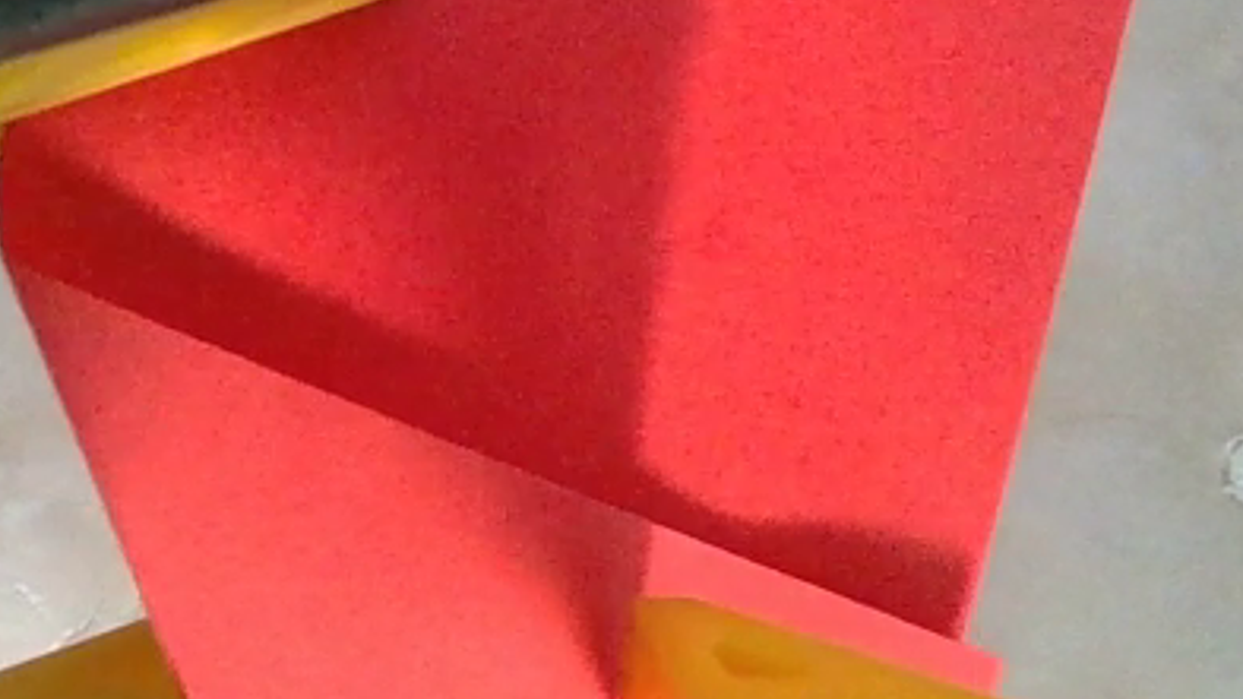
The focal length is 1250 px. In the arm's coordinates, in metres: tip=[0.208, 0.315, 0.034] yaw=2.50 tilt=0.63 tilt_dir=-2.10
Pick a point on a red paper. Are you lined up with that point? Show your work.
Red paper: at (675, 210)
Spot straight below the gripper: (454, 660)
Error right in the image ≈ 0.019 m
Error up in the image ≈ 0.037 m
Image right, in the arm's axes = (cos(yaw), sin(yaw)) = (cos(2.50), sin(2.50)) = (-0.801, 0.598)
Image up, in the arm's axes = (-sin(yaw), cos(yaw)) = (-0.598, -0.801)
Move = error right × image right + error up × image up = 0.019 × (-0.801, 0.598) + 0.037 × (-0.598, -0.801) = (-0.037, -0.018) m
Goal = tip + move = (0.208, 0.315) + (-0.037, -0.018) = (0.171, 0.297) m
Length of the move = √((-0.037)² + (-0.018)²) = 0.041 m
Lined up (within 0.02 m)? 0.041 ≥ 0.02, so no
